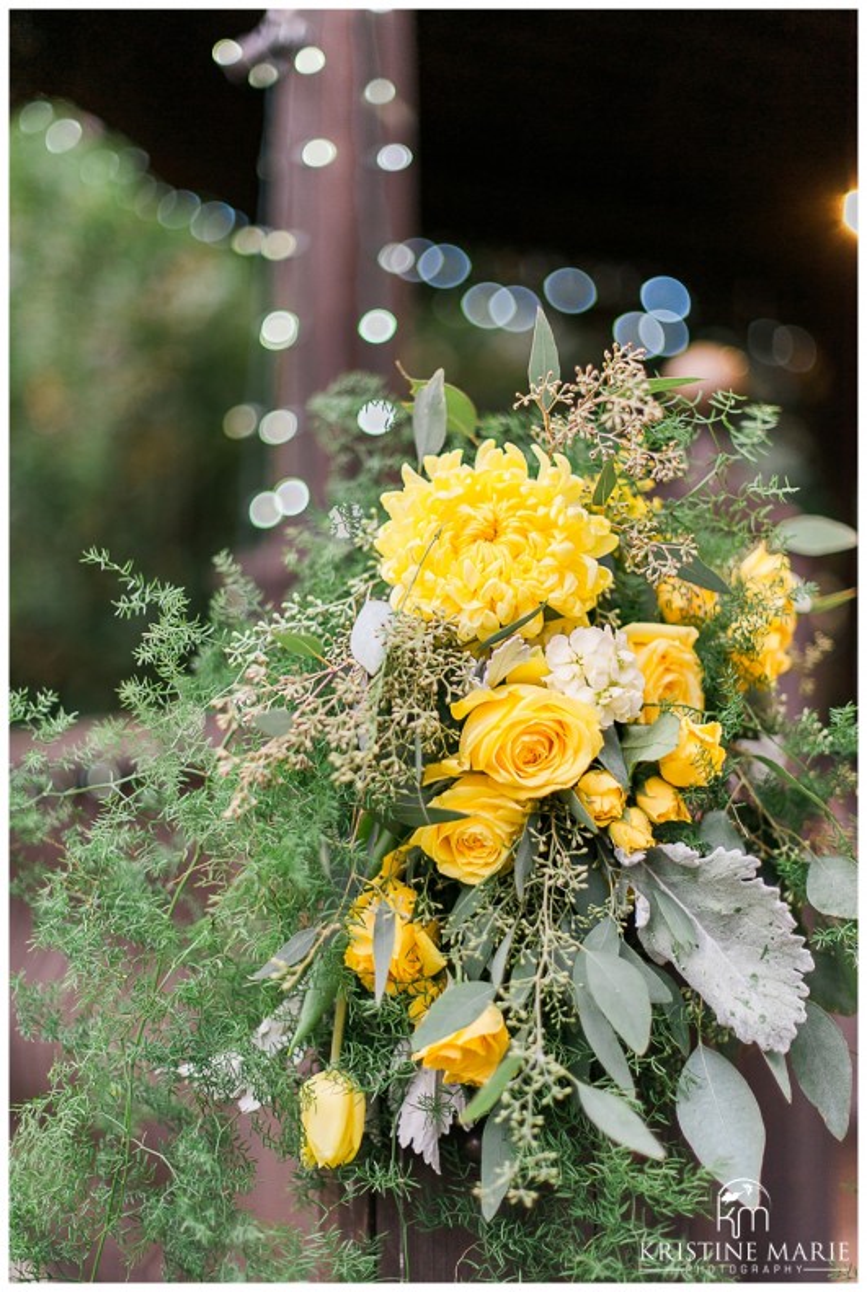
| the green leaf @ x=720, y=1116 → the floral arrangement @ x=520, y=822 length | 172 millimetres. |
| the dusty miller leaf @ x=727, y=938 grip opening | 61 millimetres. |
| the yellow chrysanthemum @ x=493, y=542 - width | 119 millimetres. |
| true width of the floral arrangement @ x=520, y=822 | 480 millimetres. |
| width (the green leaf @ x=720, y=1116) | 38 millimetres. |
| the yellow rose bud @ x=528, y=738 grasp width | 73 millimetres. |
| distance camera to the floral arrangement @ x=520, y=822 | 644 millimetres. |
